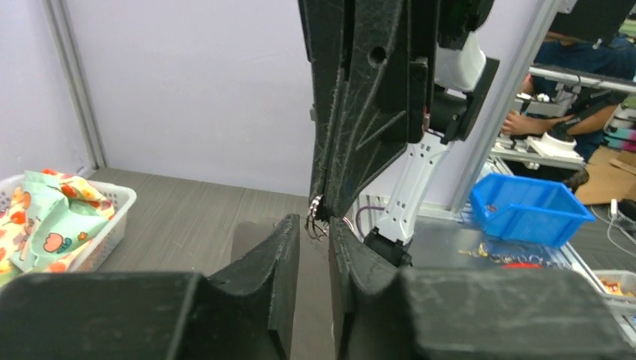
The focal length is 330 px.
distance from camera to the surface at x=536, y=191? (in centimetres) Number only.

90.7

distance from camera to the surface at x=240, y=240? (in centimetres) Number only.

73.5

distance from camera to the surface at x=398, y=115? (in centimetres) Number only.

18.0

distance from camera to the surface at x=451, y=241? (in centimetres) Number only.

81.9

